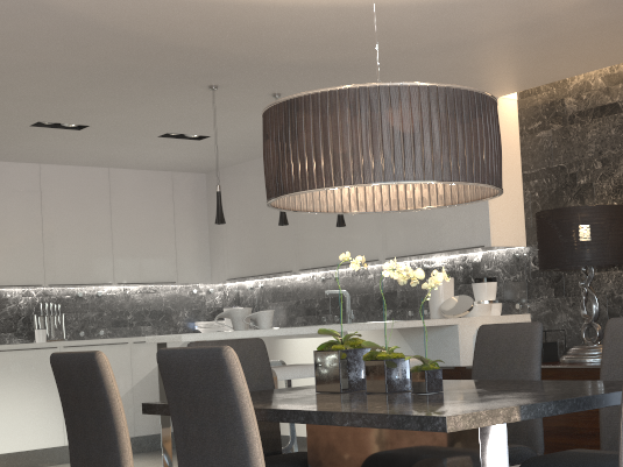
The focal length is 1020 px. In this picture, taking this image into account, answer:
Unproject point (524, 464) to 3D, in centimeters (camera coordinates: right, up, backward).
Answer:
(74, -81, -351)

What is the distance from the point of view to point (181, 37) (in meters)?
5.35

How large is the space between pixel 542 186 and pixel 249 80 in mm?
2116

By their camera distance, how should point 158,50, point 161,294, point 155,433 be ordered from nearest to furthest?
point 158,50
point 155,433
point 161,294

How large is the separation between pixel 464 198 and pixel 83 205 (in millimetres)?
6047

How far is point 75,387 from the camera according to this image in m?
3.16

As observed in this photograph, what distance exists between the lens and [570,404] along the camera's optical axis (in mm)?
2724

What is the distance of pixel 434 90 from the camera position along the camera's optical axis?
3136 mm

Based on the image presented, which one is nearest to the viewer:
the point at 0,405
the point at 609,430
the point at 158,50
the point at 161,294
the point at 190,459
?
the point at 190,459

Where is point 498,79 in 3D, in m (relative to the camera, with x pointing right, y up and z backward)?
(1.20, 0.98, -6.49)

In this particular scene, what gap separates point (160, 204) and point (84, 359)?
21.5 feet

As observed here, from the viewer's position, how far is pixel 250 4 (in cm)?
484

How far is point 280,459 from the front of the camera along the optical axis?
13.1 ft

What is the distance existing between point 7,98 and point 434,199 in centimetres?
379

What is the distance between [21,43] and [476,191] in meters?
2.91

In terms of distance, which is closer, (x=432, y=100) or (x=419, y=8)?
(x=432, y=100)

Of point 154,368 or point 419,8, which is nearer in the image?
point 419,8

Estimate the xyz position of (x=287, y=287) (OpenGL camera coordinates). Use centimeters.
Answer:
(-21, -49, -934)

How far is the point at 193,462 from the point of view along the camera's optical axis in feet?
8.69

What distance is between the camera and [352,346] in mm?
3618

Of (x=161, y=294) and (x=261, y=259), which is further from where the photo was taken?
(x=161, y=294)

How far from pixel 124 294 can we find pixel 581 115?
4770 mm

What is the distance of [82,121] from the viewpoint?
7.31 meters
